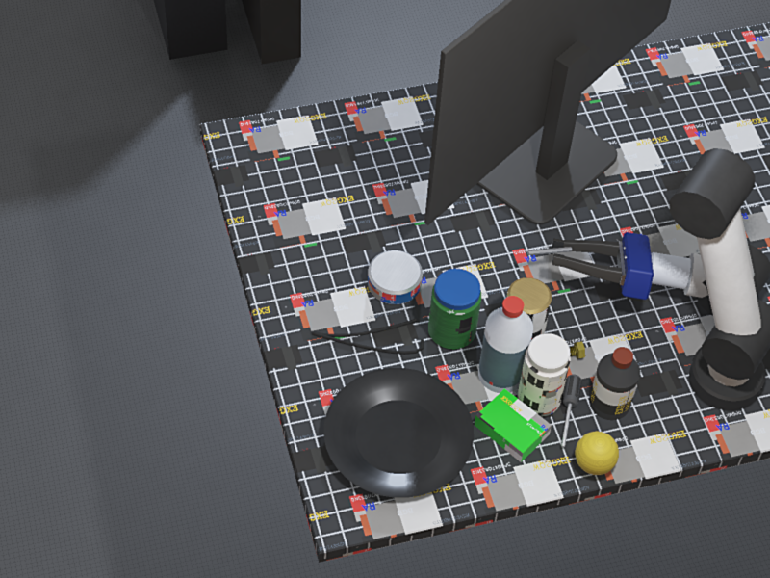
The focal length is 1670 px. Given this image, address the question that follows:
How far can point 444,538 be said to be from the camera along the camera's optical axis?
3.244m

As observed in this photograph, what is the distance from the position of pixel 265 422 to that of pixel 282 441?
5.7 cm

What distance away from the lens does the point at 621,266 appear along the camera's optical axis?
2.543m

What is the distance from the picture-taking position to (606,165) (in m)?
2.785

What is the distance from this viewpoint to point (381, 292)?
8.509 ft

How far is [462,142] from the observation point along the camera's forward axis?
8.090 ft

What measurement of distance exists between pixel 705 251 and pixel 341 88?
5.685 feet

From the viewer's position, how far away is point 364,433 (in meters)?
2.474

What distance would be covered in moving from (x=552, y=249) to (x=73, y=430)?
1223 millimetres

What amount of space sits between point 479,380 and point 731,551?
0.962m

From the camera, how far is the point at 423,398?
8.228 ft

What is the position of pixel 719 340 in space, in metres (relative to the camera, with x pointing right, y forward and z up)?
(0.483, 2.419, -0.074)

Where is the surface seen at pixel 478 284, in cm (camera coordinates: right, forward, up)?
(14.0, 249.7, 0.6)

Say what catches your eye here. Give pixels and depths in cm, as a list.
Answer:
- plate [398,433]: 247.6 cm
- monitor [524,93]: 253.9 cm

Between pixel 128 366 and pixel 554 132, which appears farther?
pixel 128 366

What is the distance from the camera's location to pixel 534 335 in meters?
2.523

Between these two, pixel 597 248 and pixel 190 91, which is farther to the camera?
pixel 190 91
